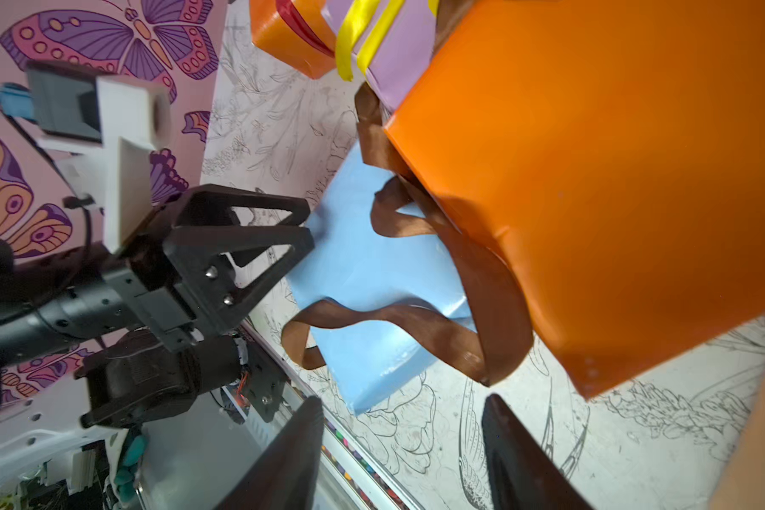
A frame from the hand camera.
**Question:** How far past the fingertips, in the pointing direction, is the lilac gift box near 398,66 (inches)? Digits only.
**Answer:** 5.7

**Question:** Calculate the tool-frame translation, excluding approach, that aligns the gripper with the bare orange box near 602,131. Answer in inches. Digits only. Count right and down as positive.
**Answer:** [2.6, -3.1]

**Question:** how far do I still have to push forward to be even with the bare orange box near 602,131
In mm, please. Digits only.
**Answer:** 39

